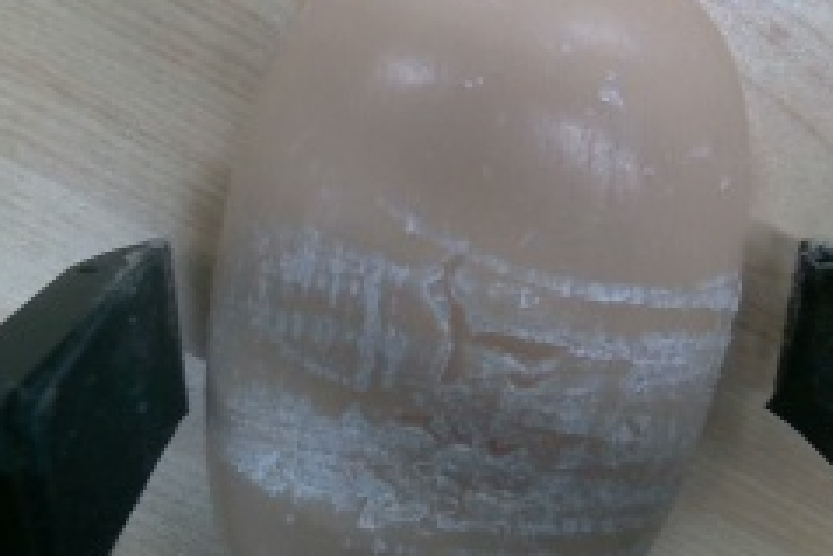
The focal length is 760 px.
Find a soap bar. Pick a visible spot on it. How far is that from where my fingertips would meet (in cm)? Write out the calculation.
Where the fingertips would meet: pixel (500, 302), depth: about 11.2 cm
Soap bar: pixel (481, 295), depth: about 7.3 cm
Ahead = object depth - fingertip depth = 7.3 - 11.2 = -3.9 cm
Right of the fingertips: about -0.5 cm
Down from the fingertips: about -0.3 cm
Distance = sqrt(ahead^2 + right^2 + down^2) = sqrt((-3.9)^2 + (-0.5)^2 + (-0.3)^2) = 3.9 cm
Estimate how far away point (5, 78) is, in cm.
9.6
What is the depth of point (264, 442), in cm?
7.9
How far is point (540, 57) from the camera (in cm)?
7.1
